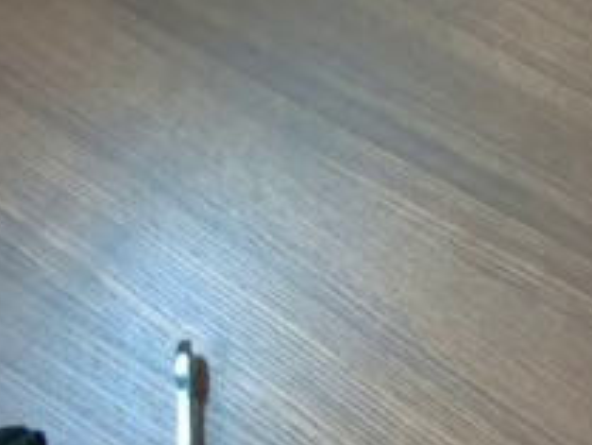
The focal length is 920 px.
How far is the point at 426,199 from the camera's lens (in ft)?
1.291

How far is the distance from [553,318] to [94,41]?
238 mm

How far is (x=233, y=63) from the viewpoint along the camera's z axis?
426mm

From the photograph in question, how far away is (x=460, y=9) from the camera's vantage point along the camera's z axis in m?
0.427

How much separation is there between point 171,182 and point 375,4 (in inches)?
4.91

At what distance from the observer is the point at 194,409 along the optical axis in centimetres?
37.0

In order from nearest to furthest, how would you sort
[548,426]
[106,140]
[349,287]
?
[548,426]
[349,287]
[106,140]

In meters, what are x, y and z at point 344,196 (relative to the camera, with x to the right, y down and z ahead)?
(0.021, -0.011, 0.398)

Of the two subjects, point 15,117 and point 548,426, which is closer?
point 548,426

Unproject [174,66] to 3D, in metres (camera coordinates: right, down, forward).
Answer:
(-0.052, -0.070, 0.428)

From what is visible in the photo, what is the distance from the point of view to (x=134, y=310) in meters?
0.388

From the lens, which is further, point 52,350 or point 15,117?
point 15,117

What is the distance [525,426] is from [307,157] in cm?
14.6

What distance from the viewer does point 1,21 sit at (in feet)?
1.459

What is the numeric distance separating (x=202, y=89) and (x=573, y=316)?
19.0 cm

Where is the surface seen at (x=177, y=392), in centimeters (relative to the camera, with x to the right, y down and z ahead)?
(-4.3, 6.4, 37.5)

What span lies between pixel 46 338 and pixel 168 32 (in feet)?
0.471

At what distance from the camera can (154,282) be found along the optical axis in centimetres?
39.2

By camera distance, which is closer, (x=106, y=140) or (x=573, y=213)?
(x=573, y=213)

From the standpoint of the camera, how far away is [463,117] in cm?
40.6

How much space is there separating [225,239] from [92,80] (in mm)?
97

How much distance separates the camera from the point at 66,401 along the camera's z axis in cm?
37.8

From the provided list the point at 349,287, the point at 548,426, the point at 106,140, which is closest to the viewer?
the point at 548,426
